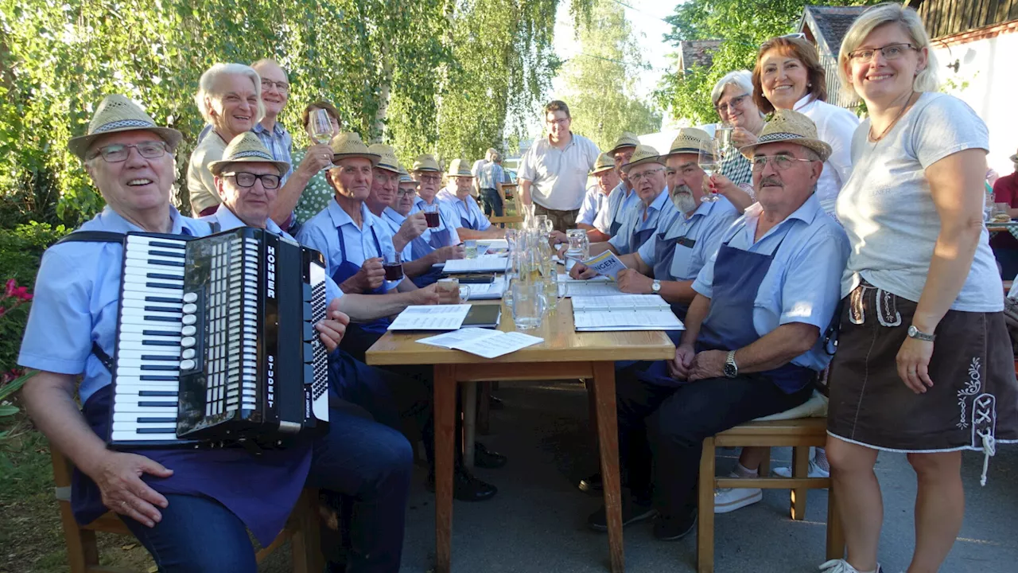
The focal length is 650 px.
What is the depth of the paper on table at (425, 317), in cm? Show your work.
Edges: (393, 319), (466, 317)
Actual size ~ 29.4 cm
Size in pixels = sqrt((466 - 393)**2 + (319 - 317)**2) = 73 px
Distance from the camera = focal length * actual size / size in pixels = 650 * 29.4 / 73 = 261.8 cm
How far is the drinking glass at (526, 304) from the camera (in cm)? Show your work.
Edges: (527, 281), (529, 329)
Actual size ~ 19.2 cm
Size in pixels = sqrt((529 - 527)**2 + (329 - 281)**2) = 48 px
Distance from the camera = focal length * actual size / size in pixels = 650 * 19.2 / 48 = 260.0 cm
